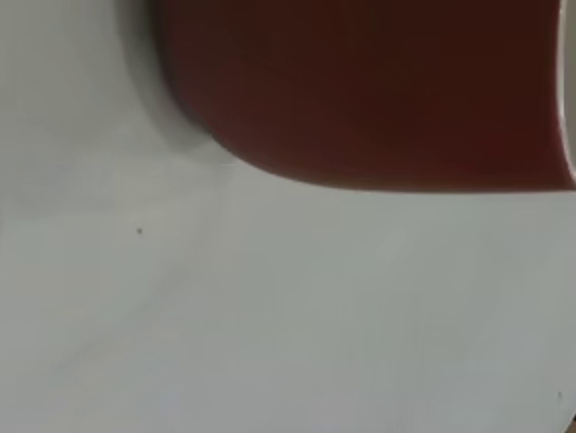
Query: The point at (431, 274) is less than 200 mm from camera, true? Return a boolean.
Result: False
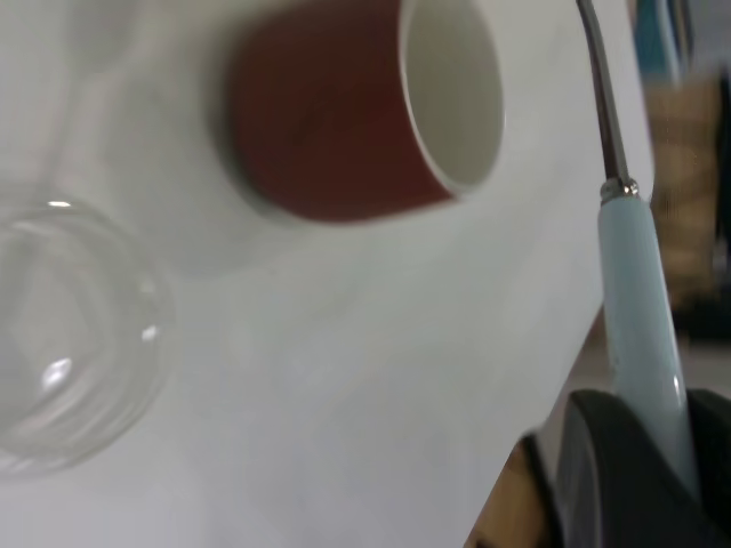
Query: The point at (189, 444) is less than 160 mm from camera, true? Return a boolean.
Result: False
